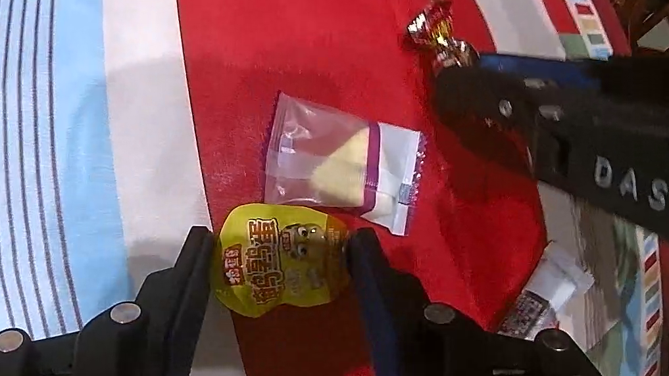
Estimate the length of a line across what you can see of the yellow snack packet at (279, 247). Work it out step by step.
Real size: about 3.0 cm
Edge pixels: (279, 206), (279, 304)
Size in the image = 304 - 206 = 98 px
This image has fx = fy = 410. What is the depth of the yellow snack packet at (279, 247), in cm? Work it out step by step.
Depth = focal length * real size / size in the image = 410 * 3.0 / 98 = 12.6 cm
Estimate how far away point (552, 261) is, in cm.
16.1
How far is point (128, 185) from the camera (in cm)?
13.3
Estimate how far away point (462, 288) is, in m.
0.153
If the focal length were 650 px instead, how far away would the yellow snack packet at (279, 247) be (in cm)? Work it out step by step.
Depth = focal length * real size / size in the image = 650 * 3.0 / 98 = 19.9 cm
